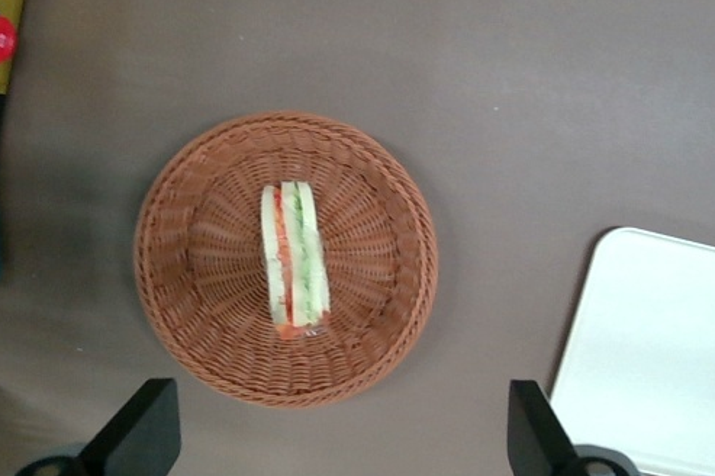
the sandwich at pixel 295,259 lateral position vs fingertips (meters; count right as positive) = -0.07
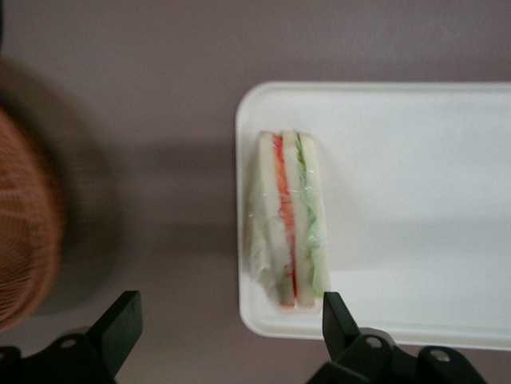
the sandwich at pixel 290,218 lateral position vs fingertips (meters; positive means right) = +0.04
